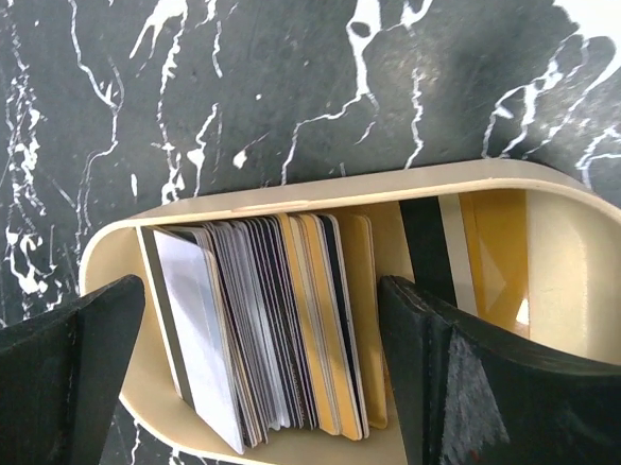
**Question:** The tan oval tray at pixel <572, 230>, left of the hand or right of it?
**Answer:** It's right for the tan oval tray at pixel <572, 230>.

